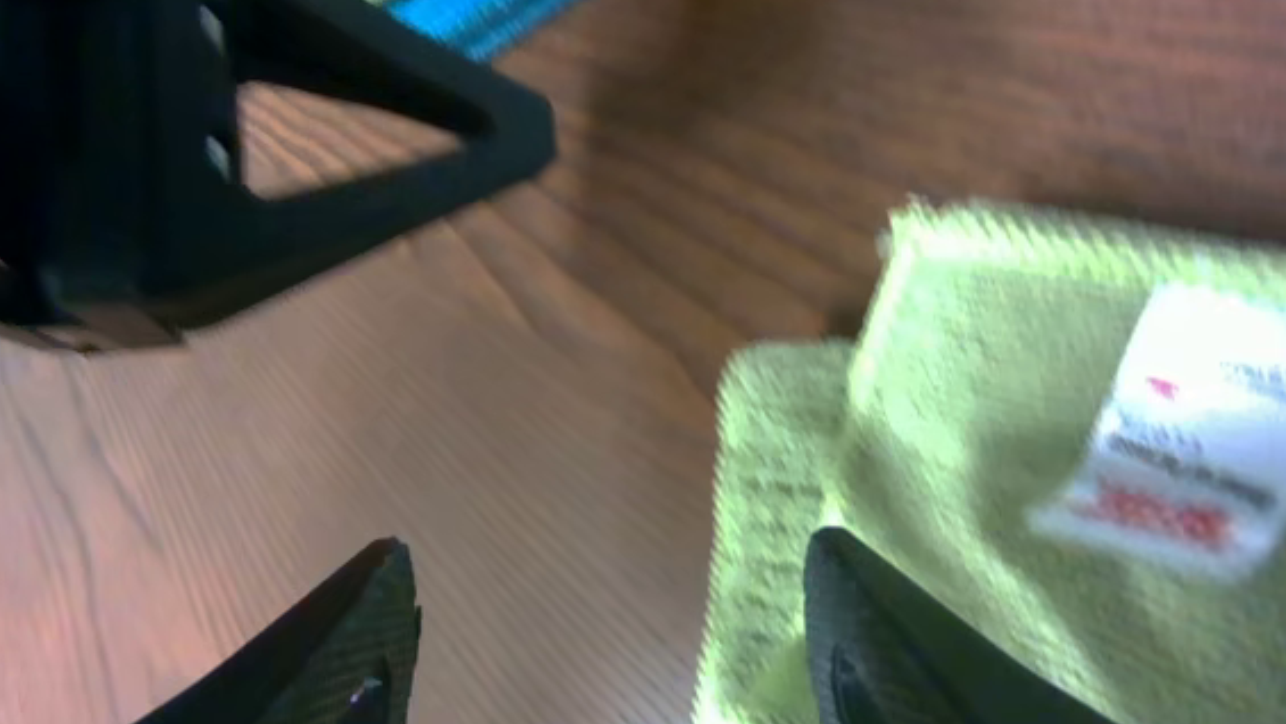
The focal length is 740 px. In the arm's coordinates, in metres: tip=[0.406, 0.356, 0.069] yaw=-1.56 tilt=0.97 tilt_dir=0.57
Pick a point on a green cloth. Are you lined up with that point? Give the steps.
Green cloth: at (1018, 285)
Going straight down, the gripper lands at: (752, 588)
Offset right in the picture: about 0.050 m
Offset up in the picture: about 0.040 m
Picture right, in the arm's axes = (cos(yaw), sin(yaw)) = (cos(-1.56), sin(-1.56)) = (0.011, -1.000)
Picture up, in the arm's axes = (-sin(yaw), cos(yaw)) = (1.000, 0.011)
Move = offset right * picture right + offset up * picture up = 0.050 * (0.011, -1.000) + 0.040 * (1.000, 0.011) = (0.041, -0.050) m
New position = tip + move = (0.406, 0.356) + (0.041, -0.050) = (0.447, 0.306) m
Length of the move = sqrt(0.041^2 + (-0.050)^2) = 0.065 m
Lined up (within 0.02 m)? 0.065 >= 0.02, so no
